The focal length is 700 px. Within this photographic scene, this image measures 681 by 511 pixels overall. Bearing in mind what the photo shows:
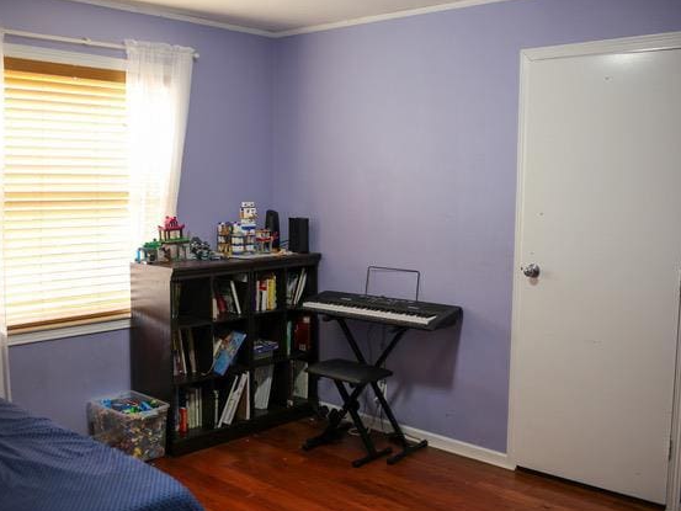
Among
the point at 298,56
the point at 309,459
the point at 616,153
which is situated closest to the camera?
the point at 616,153

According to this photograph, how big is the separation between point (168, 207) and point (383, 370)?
1543 millimetres

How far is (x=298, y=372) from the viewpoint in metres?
4.62

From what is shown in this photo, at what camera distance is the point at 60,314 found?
375 centimetres

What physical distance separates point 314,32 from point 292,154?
0.78 meters

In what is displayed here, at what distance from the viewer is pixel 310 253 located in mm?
4545

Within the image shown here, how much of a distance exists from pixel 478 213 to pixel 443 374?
940 mm

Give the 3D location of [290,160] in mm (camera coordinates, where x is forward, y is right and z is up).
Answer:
(4638, -333, 626)

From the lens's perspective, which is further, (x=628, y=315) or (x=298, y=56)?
(x=298, y=56)

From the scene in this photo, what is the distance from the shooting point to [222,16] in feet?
13.7

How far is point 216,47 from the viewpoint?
170 inches

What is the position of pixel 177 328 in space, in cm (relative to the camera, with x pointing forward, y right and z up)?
(379, -88, -39)

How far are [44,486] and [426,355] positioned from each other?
95.0 inches

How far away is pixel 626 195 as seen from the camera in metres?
3.23

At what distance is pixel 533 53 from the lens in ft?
11.4

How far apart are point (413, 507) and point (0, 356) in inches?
83.1

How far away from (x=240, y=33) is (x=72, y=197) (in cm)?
153

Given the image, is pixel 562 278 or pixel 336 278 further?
pixel 336 278

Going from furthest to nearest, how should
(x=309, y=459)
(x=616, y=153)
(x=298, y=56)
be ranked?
(x=298, y=56)
(x=309, y=459)
(x=616, y=153)

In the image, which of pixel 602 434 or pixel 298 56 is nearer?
pixel 602 434

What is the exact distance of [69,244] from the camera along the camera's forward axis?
376 cm

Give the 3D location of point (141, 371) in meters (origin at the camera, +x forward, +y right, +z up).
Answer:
(4.00, -1.13, -0.66)

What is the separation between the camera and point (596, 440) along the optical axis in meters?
3.40
